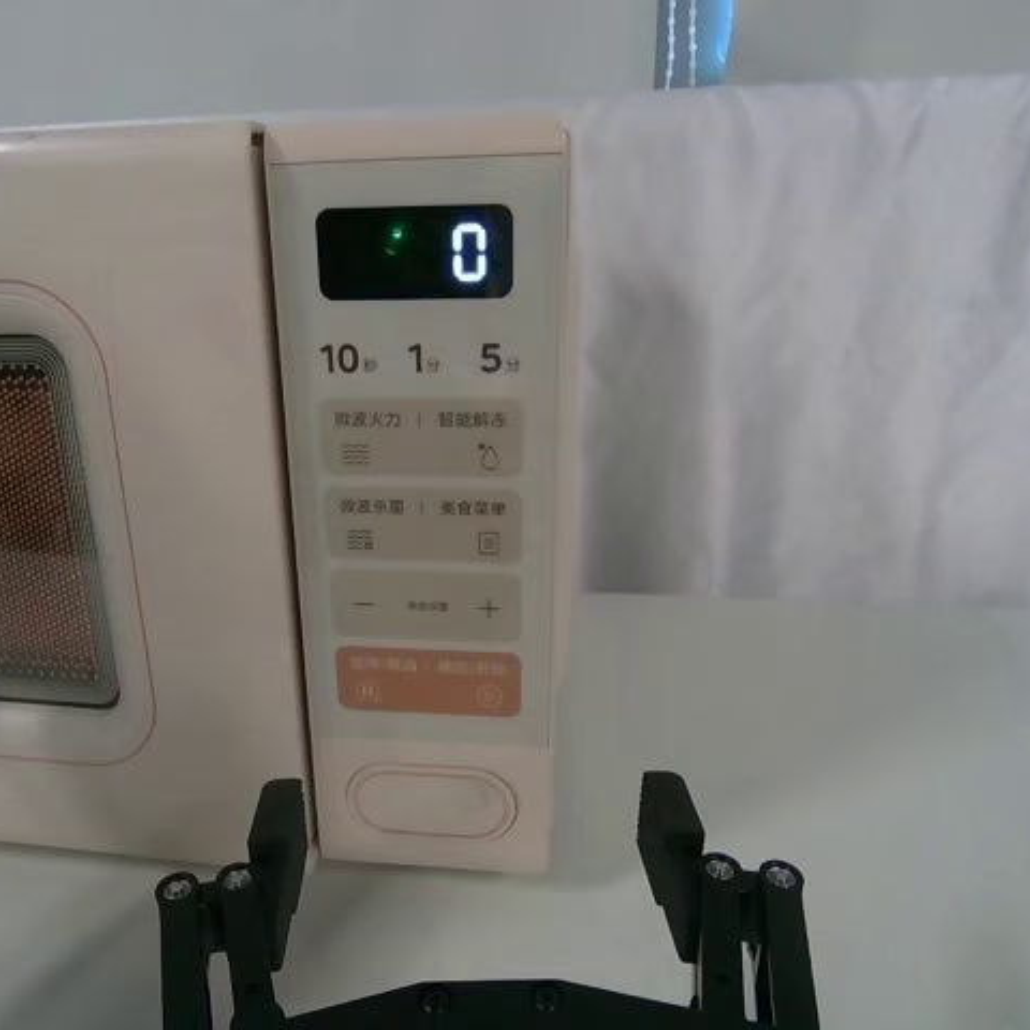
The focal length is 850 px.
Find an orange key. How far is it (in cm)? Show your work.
Location: (430, 683)
Edges: (337, 675), (521, 686)
Apparent size = sqrt((521 - 337)^2 + (686 - 675)^2) = 184 px
Actual size ≈ 5.9 cm
Depth = focal length * actual size / apparent size = 850 * 5.9 / 184 = 27.3 cm
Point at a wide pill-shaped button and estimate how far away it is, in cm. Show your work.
Location: (430, 801)
Edges: (348, 795), (515, 805)
Apparent size = sqrt((515 - 348)^2 + (805 - 795)^2) = 167 px
Actual size ≈ 5.6 cm
Depth = focal length * actual size / apparent size = 850 * 5.6 / 167 = 28.5 cm
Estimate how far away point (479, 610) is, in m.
0.257
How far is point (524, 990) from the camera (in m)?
0.133
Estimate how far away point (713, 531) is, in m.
0.601
